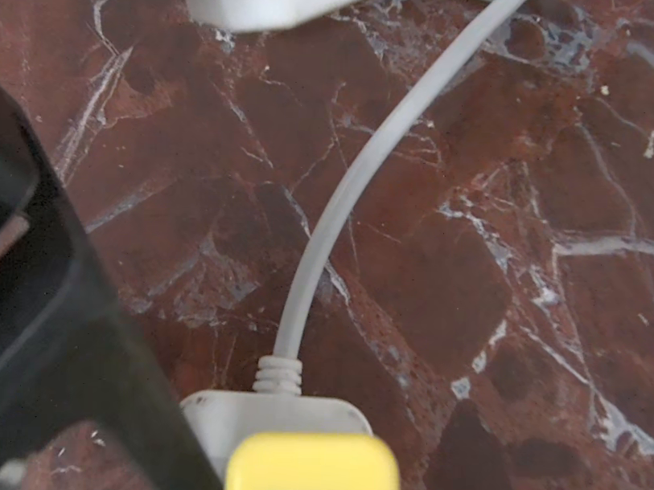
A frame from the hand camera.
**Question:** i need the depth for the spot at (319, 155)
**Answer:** Approx. 19.1 cm.

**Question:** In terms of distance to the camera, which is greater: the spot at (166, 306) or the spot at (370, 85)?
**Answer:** The spot at (370, 85).

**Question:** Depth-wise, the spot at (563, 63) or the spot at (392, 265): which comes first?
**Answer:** The spot at (392, 265).

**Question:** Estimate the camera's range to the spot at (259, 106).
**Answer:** Approx. 19.8 cm.

